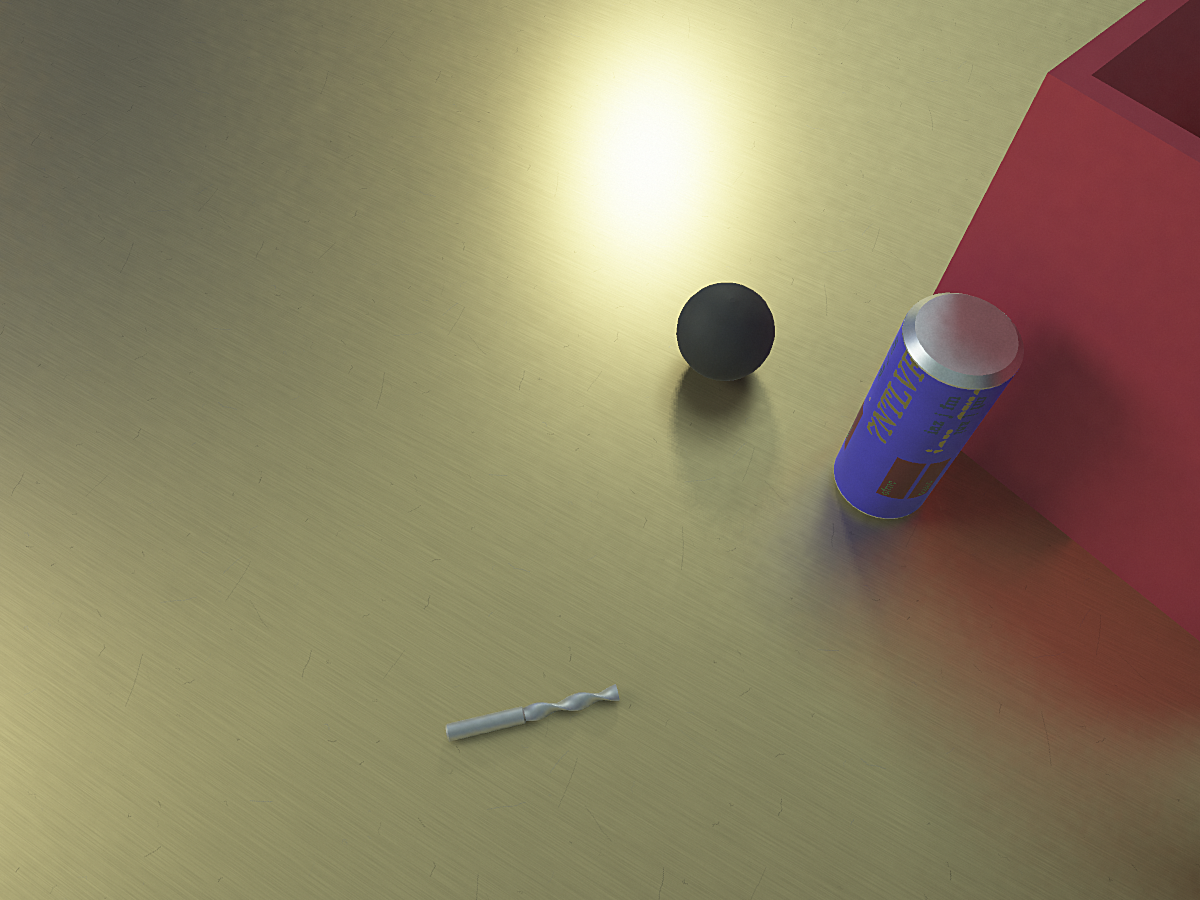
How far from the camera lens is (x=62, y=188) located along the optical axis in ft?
2.025

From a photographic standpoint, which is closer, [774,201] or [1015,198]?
[1015,198]

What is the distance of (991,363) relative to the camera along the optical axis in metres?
0.395

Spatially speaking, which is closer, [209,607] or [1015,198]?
[1015,198]

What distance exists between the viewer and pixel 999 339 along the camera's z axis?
1.319 ft

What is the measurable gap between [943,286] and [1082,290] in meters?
0.073

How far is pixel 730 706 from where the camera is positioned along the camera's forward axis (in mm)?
452

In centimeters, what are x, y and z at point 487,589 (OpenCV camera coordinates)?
(-5.9, 7.3, 48.0)

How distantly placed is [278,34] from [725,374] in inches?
18.05

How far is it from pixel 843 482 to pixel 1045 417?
0.105 metres

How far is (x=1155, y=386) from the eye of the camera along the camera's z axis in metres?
0.407

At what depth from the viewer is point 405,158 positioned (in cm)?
64.0

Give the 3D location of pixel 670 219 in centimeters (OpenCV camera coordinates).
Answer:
(4.7, -15.5, 61.7)

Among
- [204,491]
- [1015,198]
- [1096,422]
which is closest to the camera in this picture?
[1015,198]

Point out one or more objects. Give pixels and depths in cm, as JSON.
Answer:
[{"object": "can", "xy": [926, 402], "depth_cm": 41.0}]

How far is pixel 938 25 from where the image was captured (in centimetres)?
73.1

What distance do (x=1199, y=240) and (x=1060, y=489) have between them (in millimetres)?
168

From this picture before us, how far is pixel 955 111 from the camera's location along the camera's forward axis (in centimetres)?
67.9
